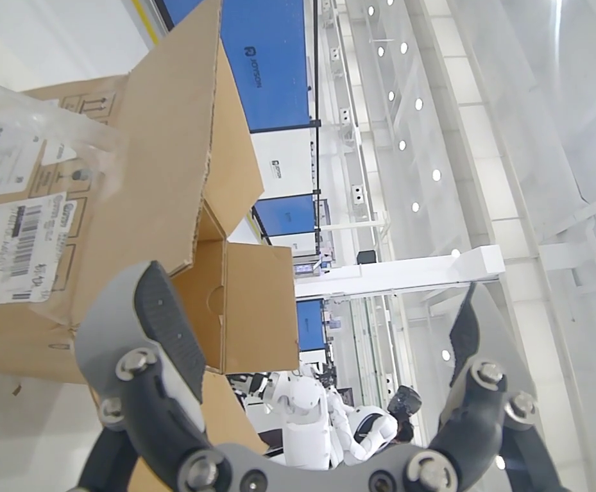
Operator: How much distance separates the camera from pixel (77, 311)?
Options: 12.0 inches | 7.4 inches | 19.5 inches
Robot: 7.4 inches
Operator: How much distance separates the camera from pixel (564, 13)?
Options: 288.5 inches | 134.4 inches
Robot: 134.4 inches
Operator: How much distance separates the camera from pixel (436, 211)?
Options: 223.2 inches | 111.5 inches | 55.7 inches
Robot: 223.2 inches
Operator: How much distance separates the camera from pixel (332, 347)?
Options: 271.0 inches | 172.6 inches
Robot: 271.0 inches
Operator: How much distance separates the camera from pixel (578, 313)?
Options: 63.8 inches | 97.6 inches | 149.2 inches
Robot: 149.2 inches
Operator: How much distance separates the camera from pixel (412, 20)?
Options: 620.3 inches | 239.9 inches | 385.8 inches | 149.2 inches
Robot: 239.9 inches
